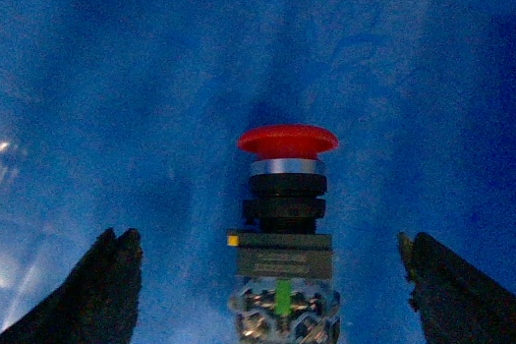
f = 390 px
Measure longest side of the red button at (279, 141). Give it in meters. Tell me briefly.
Maybe 0.041 meters.

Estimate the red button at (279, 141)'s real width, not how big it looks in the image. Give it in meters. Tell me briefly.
That'd be about 0.013 meters.

